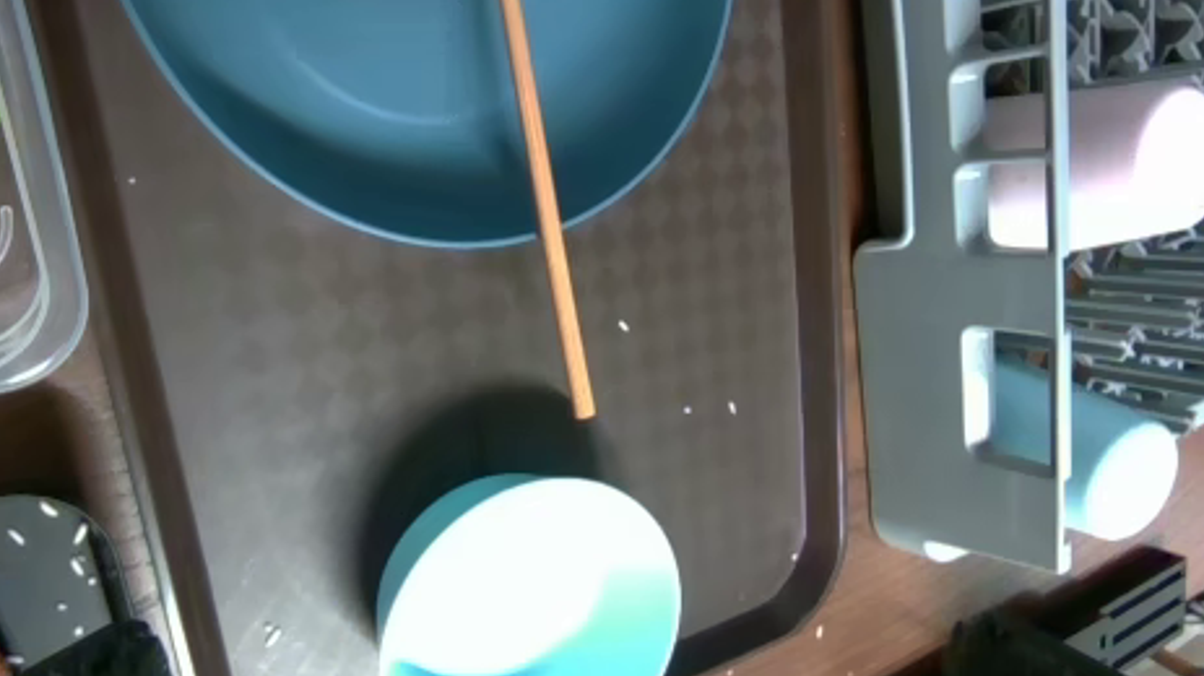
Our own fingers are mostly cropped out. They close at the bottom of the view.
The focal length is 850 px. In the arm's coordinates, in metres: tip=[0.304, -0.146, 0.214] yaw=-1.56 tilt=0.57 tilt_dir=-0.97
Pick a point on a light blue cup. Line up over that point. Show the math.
Light blue cup: at (531, 570)
Spot straight below the gripper: (243, 372)
Gap right in the image ≈ 0.107 m
Gap up in the image ≈ -0.088 m
Image right, in the arm's axes = (cos(yaw), sin(yaw)) = (cos(-1.56), sin(-1.56)) = (0.011, -1.000)
Image up, in the arm's axes = (-sin(yaw), cos(yaw)) = (1.000, 0.011)
Move = gap right × image right + gap up × image up = 0.107 × (0.011, -1.000) + (-0.088) × (1.000, 0.011) = (-0.087, -0.108) m
Goal = tip + move = (0.304, -0.146) + (-0.087, -0.108) = (0.217, -0.254) m
Distance to move = √((-0.087)² + (-0.108)²) = 0.139 m
Lined up already (within 0.02 m)? 0.139 ≥ 0.02, so no
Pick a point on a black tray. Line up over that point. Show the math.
Black tray: at (334, 360)
Spot straight below the gripper: (243, 372)
Gap right in the image ≈ 0.031 m
Gap up in the image ≈ 0.003 m
Image right, in the arm's axes = (cos(yaw), sin(yaw)) = (cos(-1.56), sin(-1.56)) = (0.011, -1.000)
Image up, in the arm's axes = (-sin(yaw), cos(yaw)) = (1.000, 0.011)
Move = gap right × image right + gap up × image up = 0.031 × (0.011, -1.000) + 0.003 × (1.000, 0.011) = (0.003, -0.031) m
Goal = tip + move = (0.304, -0.146) + (0.003, -0.031) = (0.307, -0.177) m
Distance to move = √(0.003² + (-0.031)²) = 0.031 m
Lined up already (within 0.02 m)? 0.031 ≥ 0.02, so no
